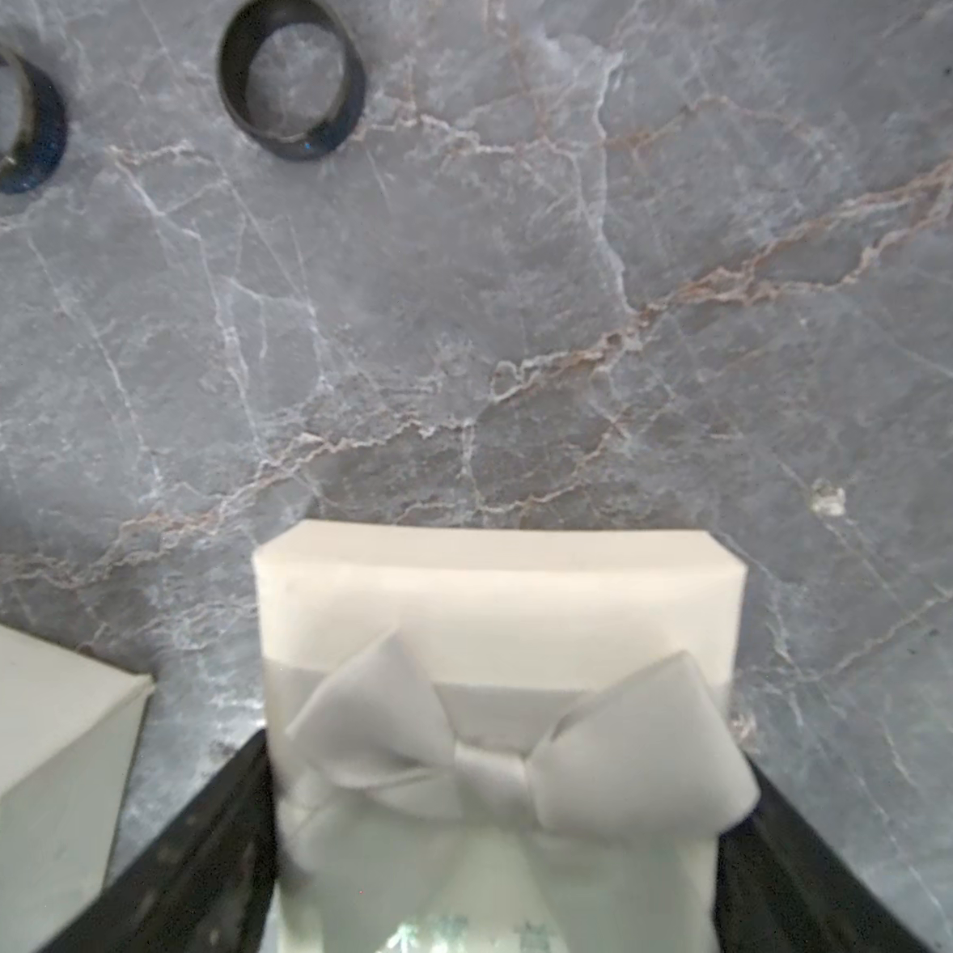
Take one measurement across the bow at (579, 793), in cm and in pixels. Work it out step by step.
Actual size: about 5.8 cm
Opposite edges: (349, 793), (756, 793)
Size in pixels = 756 - 349 = 407 px
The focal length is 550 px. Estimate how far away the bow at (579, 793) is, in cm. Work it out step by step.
Depth = focal length * actual size / size in pixels = 550 * 5.8 / 407 = 7.8 cm
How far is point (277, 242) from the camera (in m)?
0.10
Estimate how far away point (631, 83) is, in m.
0.09
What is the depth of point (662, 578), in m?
0.08
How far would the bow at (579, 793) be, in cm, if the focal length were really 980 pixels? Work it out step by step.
Depth = focal length * actual size / size in pixels = 980 * 5.8 / 407 = 14.0 cm
